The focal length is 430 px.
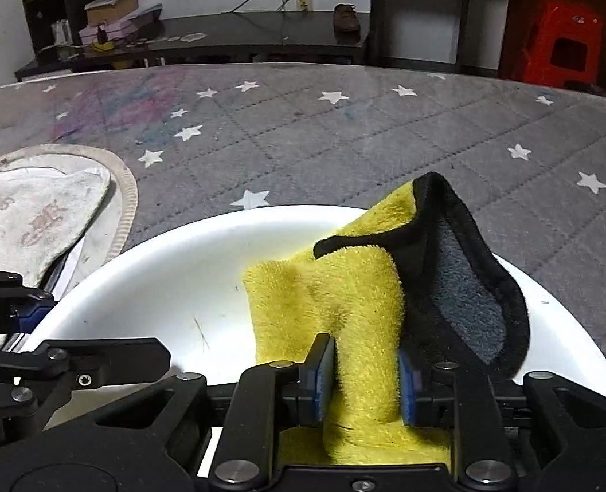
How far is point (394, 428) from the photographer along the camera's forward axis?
102mm

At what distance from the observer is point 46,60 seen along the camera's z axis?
1.988 m

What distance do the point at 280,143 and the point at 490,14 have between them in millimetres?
2047

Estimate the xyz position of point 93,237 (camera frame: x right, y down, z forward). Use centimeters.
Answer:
(-13.3, -0.5, 24.8)

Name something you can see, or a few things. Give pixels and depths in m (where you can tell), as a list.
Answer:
- stained white towel (2, 216): 0.276 m
- yellow cloth (329, 296)

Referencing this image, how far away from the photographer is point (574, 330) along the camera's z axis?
0.420 ft

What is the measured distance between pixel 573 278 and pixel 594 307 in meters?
0.022

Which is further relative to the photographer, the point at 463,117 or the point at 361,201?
the point at 463,117

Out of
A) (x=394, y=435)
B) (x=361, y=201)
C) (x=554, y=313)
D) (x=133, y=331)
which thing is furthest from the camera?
(x=361, y=201)

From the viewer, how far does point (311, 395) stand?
0.294ft

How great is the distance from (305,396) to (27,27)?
9.550 feet

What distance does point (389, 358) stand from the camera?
115mm

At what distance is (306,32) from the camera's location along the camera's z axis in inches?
70.47

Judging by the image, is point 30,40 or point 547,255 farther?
point 30,40

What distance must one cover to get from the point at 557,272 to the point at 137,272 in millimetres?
206

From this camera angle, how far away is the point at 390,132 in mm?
313

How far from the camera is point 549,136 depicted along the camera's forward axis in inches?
12.03

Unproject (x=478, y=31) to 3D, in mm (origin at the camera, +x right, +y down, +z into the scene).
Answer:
(865, -1106, 1860)
